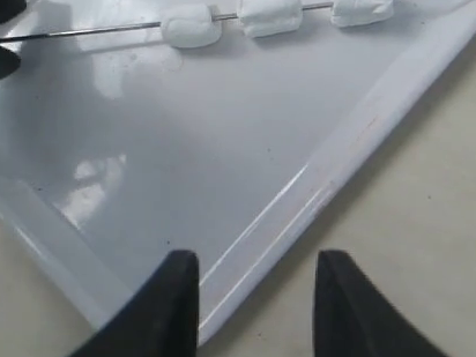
fingertips to the tray @ (125,149), forward component along the gripper's pointing direction only?
5.4 inches forward.
Tell me whether the tray @ (125,149) sits left of the fingers. Write 1 for yes and 0 for no.
1
